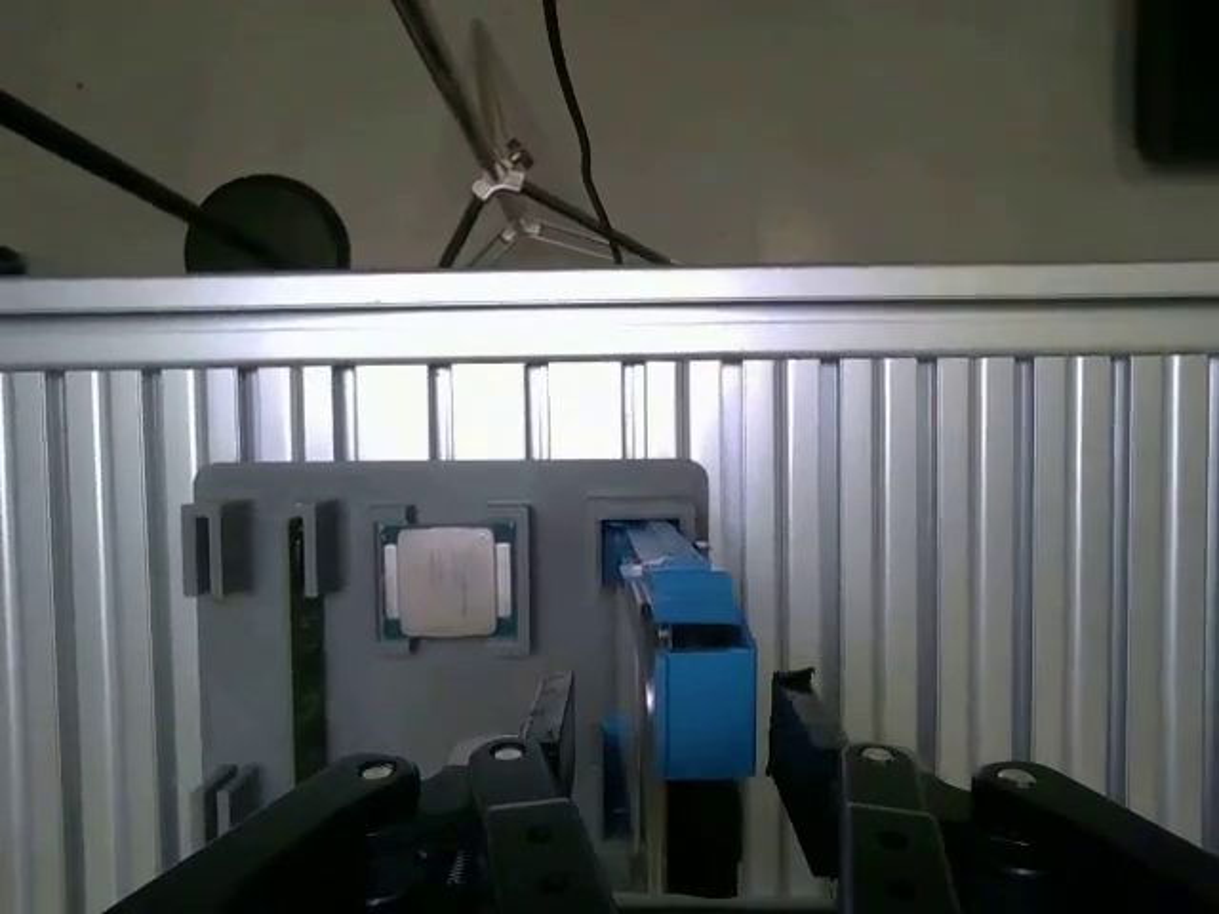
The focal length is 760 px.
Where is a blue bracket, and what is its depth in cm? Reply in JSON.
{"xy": [705, 655], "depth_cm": 15.0}
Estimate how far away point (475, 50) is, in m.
1.102
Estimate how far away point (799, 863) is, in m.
0.309
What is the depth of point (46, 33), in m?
1.092
